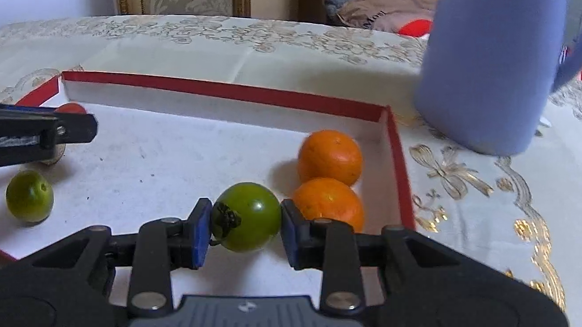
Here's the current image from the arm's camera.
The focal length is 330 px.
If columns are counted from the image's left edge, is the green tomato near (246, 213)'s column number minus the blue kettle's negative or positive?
negative
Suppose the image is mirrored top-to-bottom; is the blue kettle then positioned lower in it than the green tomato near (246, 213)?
yes
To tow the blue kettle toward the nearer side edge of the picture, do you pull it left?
no
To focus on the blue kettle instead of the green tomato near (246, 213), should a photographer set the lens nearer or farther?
farther
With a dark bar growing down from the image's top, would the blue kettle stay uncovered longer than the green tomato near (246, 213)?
no
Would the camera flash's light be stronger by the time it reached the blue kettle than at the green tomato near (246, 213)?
no
